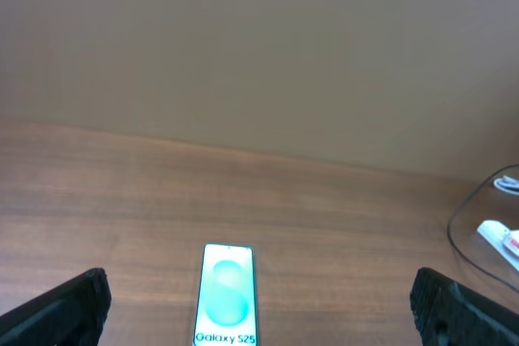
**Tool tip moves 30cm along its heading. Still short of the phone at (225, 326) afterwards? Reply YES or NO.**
NO.

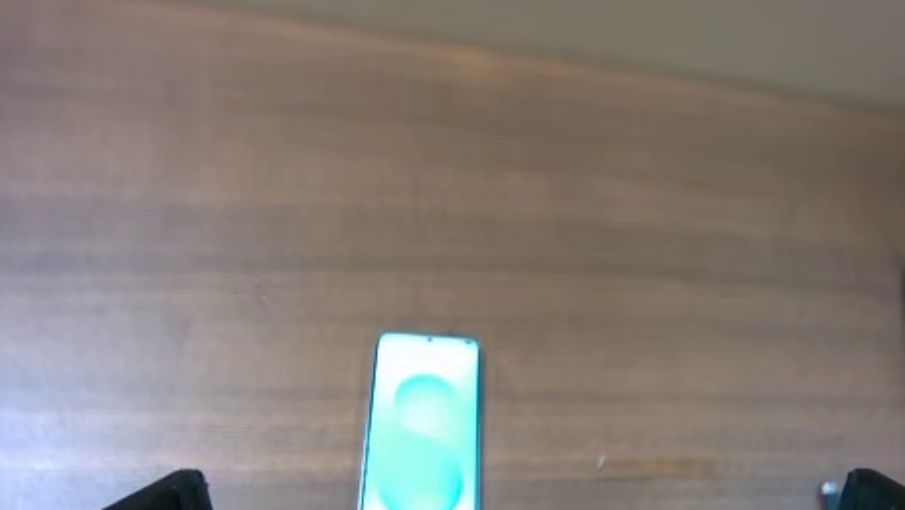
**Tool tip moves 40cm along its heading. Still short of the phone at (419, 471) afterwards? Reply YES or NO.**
NO.

